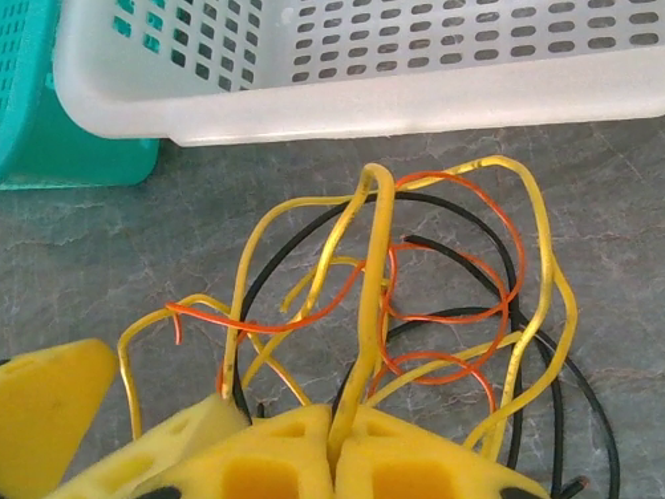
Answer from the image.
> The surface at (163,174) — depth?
0.303 meters
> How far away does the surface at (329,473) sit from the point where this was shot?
0.068 meters
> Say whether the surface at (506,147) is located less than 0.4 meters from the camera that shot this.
yep
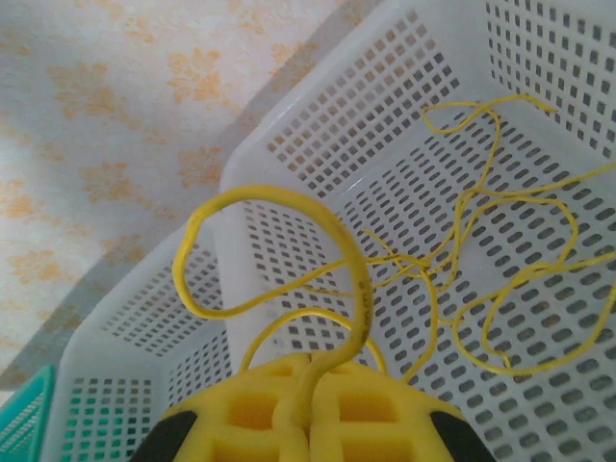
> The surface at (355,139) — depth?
0.345 meters
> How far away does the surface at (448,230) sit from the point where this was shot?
0.287 meters
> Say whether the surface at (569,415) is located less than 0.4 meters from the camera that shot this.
yep
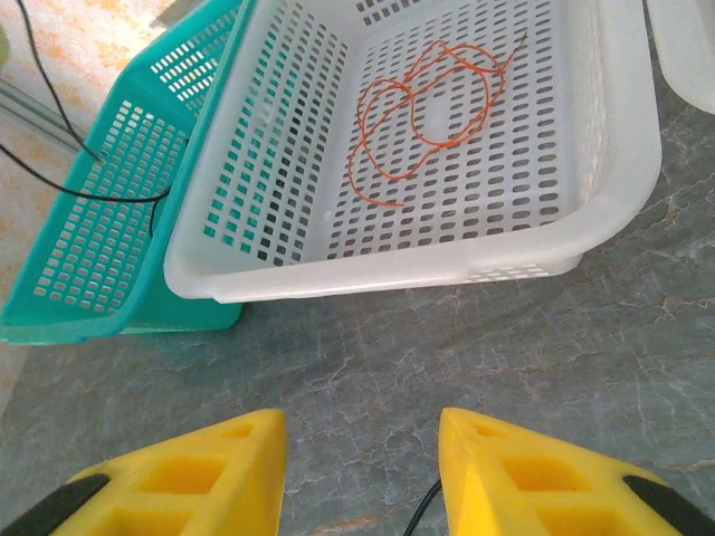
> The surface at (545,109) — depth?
0.286 meters
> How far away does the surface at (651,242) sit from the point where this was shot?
0.224 meters
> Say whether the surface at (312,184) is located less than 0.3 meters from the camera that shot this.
nope
